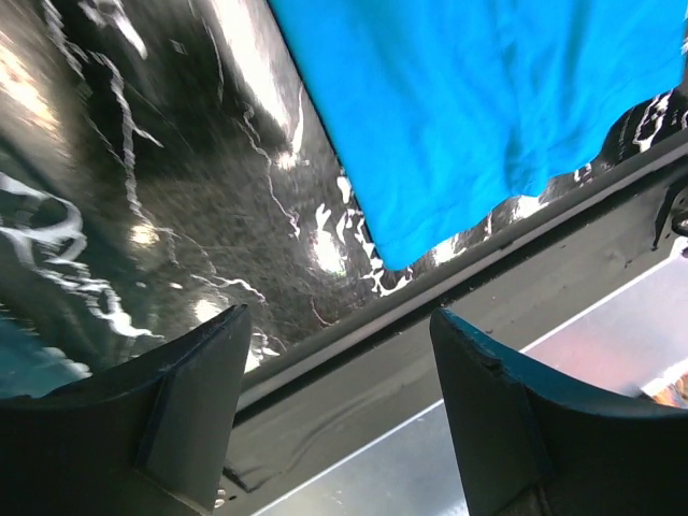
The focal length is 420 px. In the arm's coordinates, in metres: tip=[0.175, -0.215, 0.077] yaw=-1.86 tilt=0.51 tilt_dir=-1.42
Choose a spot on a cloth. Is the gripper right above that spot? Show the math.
Cloth: at (455, 104)
Where the gripper would land: (273, 219)
Offset right in the image: about 0.089 m
Offset up in the image: about 0.046 m
Image right, in the arm's axes = (cos(yaw), sin(yaw)) = (cos(-1.86), sin(-1.86)) = (-0.285, -0.958)
Image up, in the arm's axes = (-sin(yaw), cos(yaw)) = (0.958, -0.285)
Move = offset right * image right + offset up * image up = 0.089 * (-0.285, -0.958) + 0.046 * (0.958, -0.285) = (0.019, -0.098) m
Target = tip + move = (0.175, -0.215) + (0.019, -0.098) = (0.194, -0.313) m
Length of the move = sqrt(0.019^2 + (-0.098)^2) = 0.100 m
Lined up (within 0.02 m)? 0.100 >= 0.02, so no
